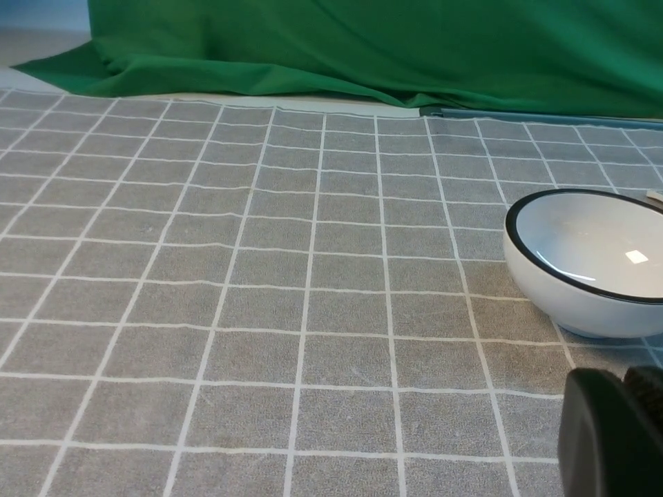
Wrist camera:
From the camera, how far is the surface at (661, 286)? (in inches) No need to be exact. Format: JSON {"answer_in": 13}
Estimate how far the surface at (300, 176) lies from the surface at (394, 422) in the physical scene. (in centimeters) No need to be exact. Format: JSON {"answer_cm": 25}
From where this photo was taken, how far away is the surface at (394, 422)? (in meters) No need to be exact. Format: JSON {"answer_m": 0.29}
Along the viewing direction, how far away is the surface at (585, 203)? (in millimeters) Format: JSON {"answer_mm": 375}
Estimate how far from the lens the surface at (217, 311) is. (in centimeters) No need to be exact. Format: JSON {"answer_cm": 35}
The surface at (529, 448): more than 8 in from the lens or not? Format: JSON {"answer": true}
